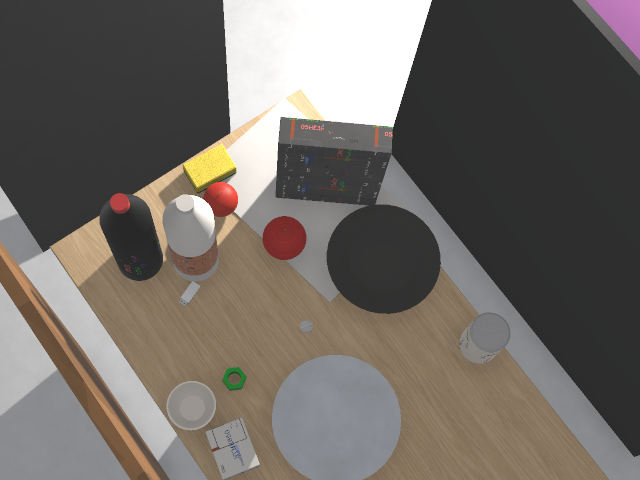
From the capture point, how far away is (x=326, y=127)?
1.749 metres

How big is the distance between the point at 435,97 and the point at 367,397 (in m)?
0.862

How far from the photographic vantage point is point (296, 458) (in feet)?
5.936

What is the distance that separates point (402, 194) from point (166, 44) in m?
0.910

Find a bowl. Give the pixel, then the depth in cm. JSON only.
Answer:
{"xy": [191, 405], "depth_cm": 184.0}

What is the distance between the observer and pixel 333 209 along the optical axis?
6.500 feet

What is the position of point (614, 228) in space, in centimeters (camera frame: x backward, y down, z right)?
(-204.6, -2.4, 60.2)

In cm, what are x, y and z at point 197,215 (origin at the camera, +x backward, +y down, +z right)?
(-167.1, -4.1, -20.5)

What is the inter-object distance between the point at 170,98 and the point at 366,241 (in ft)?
2.454

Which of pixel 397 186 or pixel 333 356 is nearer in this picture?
pixel 333 356

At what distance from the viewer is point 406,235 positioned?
1.966m

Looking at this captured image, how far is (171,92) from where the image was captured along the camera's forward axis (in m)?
2.417

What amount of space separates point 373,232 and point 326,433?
40.3cm

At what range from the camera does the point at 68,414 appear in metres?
2.593

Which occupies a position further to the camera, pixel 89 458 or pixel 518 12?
pixel 89 458

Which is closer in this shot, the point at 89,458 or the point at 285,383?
the point at 285,383

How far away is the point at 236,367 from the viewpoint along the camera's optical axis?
185.1 centimetres

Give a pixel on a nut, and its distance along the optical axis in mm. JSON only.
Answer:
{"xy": [229, 373], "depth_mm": 1847}

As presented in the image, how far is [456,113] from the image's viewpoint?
7.758 feet
